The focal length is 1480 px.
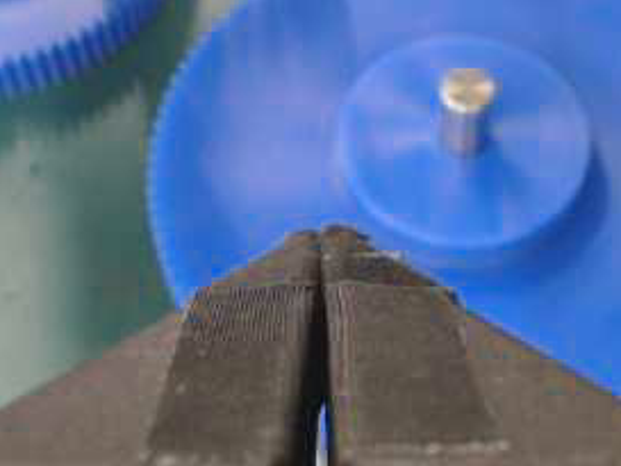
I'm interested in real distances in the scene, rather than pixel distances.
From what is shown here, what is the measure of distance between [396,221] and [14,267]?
4.82 inches

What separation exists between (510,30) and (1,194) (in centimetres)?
15.0

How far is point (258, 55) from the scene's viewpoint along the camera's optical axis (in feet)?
1.209

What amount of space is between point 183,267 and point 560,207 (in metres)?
0.087

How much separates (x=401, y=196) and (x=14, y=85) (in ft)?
0.481

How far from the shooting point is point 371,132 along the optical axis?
348 mm

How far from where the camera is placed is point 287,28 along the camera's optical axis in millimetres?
372

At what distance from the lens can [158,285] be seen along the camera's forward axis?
40.0 cm

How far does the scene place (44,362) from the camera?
0.390 meters

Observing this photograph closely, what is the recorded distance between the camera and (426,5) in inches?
14.81

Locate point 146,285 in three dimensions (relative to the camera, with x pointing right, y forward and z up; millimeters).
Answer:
(-44, 400, -14)

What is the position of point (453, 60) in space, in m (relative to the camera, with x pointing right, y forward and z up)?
(0.035, 0.356, 0.042)

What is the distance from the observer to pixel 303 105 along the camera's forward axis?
0.362 meters

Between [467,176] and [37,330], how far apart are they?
0.419 ft

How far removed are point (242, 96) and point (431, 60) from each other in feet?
0.154

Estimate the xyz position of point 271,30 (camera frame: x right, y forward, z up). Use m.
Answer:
(-0.010, 0.372, 0.051)

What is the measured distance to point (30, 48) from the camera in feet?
1.400

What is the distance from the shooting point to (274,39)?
0.371 m
